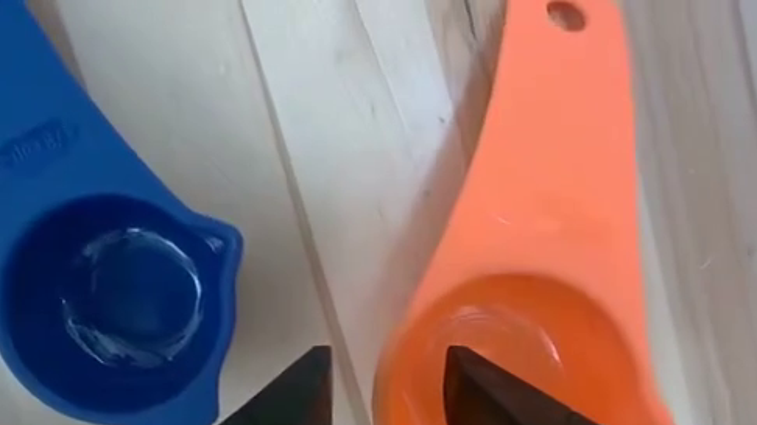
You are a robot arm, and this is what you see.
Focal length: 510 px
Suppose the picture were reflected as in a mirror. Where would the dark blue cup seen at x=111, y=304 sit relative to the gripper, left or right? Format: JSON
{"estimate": "right"}
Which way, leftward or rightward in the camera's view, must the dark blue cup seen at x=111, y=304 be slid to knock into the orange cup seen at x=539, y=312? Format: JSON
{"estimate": "rightward"}
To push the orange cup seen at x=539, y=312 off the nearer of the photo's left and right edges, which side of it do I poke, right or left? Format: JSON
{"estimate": "left"}
